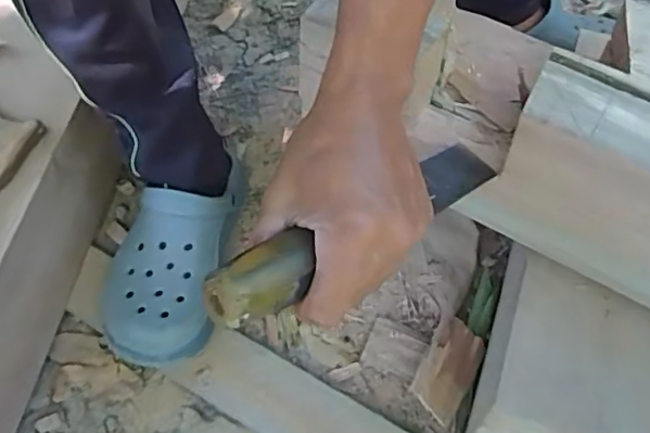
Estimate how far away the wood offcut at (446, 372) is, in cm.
60.0
